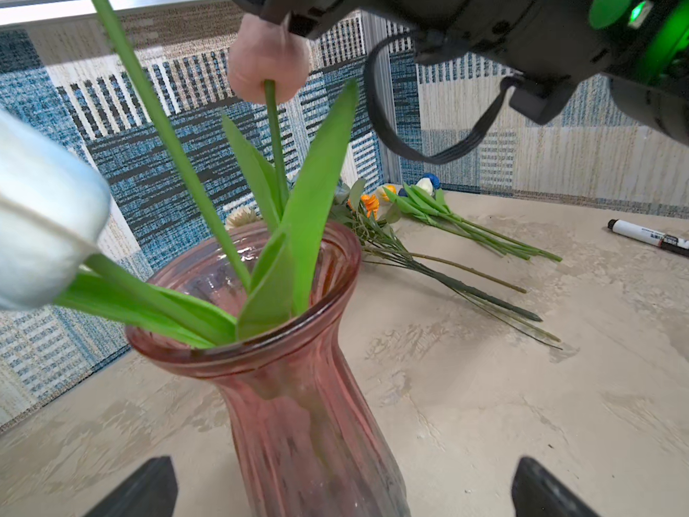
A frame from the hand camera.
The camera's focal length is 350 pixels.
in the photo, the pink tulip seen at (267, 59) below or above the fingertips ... above
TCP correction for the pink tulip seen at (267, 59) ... left: 3.1 cm / up: 9.8 cm
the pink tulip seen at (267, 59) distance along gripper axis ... 10.6 cm
